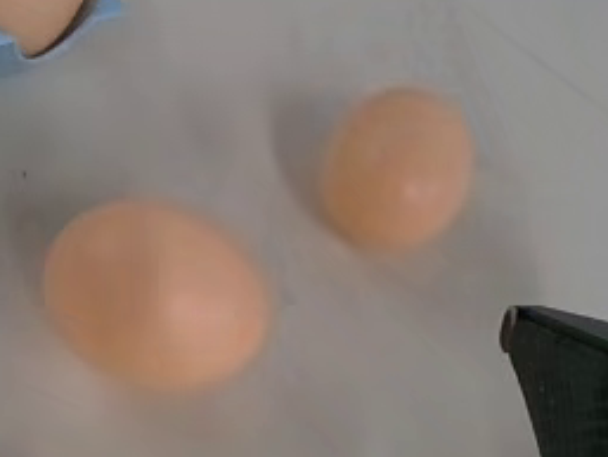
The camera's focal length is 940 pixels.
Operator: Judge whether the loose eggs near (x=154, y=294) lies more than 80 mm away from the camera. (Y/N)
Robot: Y
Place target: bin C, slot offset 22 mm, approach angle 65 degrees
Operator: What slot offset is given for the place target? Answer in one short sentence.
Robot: The slot offset is 22 mm.
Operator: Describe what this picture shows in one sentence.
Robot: Two brownish-orange eggs lie on a plain grey surface, with part of a light blue object holding something similar in the top left corner and a black gripper part at the lower right.
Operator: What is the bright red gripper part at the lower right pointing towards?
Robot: It's black, not red.
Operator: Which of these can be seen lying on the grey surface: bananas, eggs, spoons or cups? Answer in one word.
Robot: Eggs
